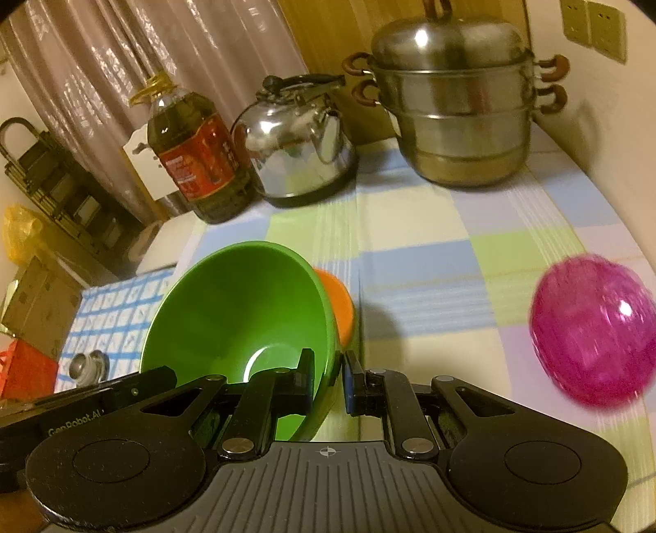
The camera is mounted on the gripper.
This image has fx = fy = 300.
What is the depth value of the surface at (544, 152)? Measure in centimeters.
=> Its depth is about 46.8cm.
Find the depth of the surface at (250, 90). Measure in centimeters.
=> 131.2cm or so.
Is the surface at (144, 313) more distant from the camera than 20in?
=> Yes
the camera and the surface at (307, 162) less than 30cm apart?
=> No
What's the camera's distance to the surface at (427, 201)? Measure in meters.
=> 0.489m, roughly.
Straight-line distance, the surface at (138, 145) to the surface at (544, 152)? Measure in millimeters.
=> ~1656mm
